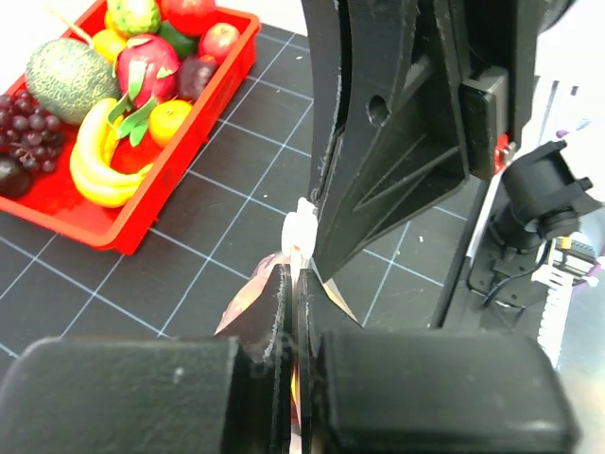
depth at point (379, 137)	4.7 inches
point (266, 175) depth value	21.5 inches
nearest pick (point (402, 317), point (285, 299))	Point (285, 299)
point (308, 288) to point (491, 221) straight line	17.4 inches
